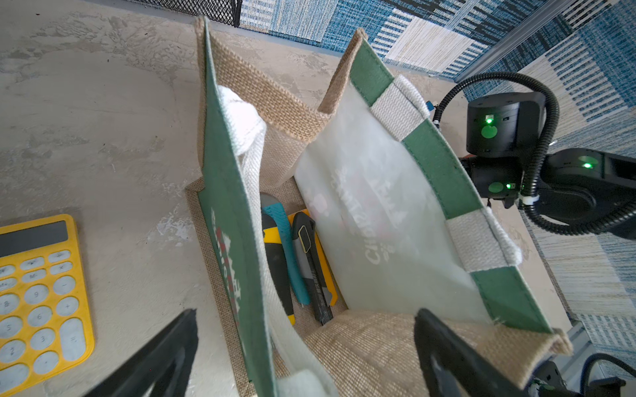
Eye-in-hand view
Can you see if the yellow calculator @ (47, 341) is left of the fingertips? True or false? True.
Guess how far the yellow calculator is from the lens. 20.4 cm.
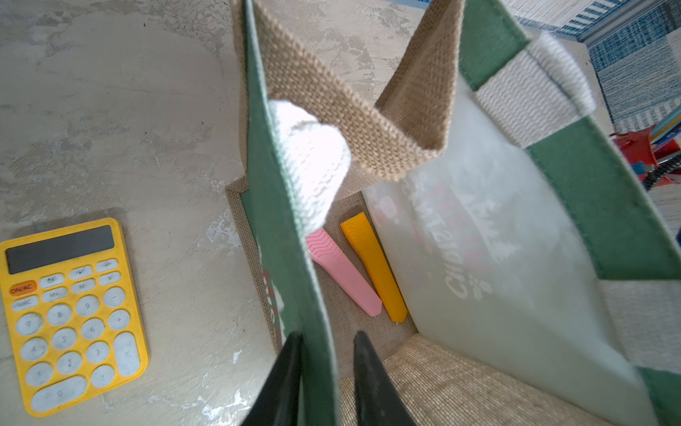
Can you see if the calculator is left of the fingertips? True or false? True.
Guess how far the calculator is from the lens. 20.5 cm.
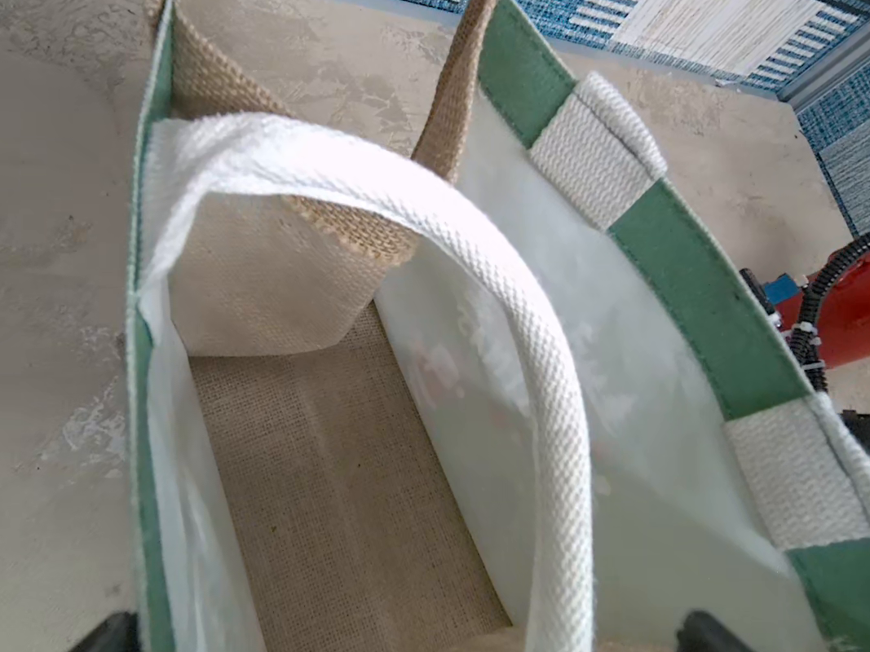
Can you see if the white handle is left of the fingertips? True or false? True.
Guess how far the white handle is from the lens. 11.1 cm.
